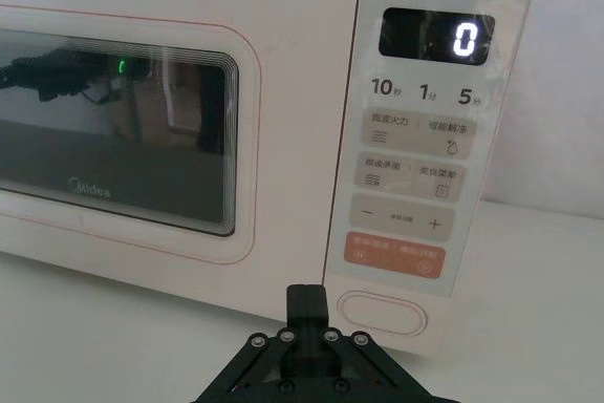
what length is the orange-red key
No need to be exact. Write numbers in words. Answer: Two inches
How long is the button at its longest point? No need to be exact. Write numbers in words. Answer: Two inches
